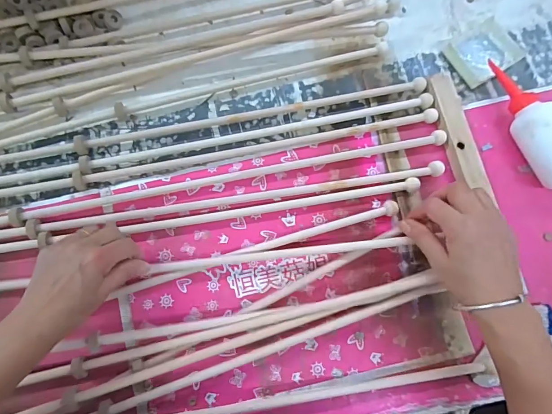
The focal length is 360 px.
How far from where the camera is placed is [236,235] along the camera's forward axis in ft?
1.485

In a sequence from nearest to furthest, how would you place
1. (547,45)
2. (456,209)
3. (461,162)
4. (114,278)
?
(114,278)
(456,209)
(461,162)
(547,45)

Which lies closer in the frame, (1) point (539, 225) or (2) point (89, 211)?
(2) point (89, 211)

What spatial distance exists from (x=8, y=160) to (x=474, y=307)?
1.877ft

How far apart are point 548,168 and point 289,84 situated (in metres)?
0.328

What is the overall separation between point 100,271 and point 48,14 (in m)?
0.367

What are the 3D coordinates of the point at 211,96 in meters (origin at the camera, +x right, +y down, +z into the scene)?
(-0.091, -0.150, 0.493)

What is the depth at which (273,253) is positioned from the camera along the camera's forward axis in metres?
0.452

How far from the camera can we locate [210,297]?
1.411 ft

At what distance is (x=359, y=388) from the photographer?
0.424 metres

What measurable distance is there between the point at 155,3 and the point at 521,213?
56.7cm

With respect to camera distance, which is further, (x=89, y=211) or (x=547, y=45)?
(x=547, y=45)

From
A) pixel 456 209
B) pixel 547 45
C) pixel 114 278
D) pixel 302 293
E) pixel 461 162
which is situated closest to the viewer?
pixel 114 278

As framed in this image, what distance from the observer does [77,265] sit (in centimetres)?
33.1

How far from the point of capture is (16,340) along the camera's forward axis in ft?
0.954

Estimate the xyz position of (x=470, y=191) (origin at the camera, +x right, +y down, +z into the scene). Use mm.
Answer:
(200, -15, 410)

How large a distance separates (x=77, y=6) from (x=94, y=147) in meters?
0.202

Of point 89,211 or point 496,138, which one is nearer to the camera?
point 89,211

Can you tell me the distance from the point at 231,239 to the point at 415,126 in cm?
28.5

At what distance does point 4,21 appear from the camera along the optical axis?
17.85 inches

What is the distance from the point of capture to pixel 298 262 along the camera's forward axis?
453mm

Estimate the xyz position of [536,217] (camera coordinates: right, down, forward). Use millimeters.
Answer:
(318, 15, 492)

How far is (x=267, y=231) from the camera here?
459 millimetres
